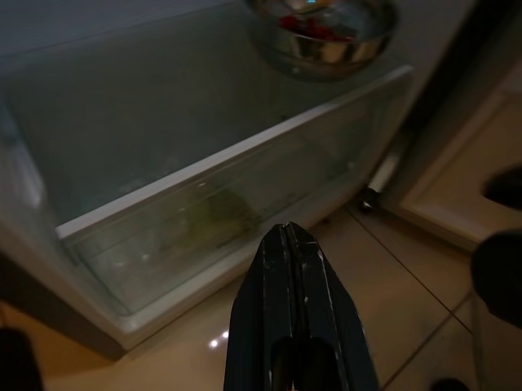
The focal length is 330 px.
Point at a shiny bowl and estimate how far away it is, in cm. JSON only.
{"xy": [303, 57], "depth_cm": 33.3}
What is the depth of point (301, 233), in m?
0.095
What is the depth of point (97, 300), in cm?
33.6
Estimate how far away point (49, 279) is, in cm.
24.2
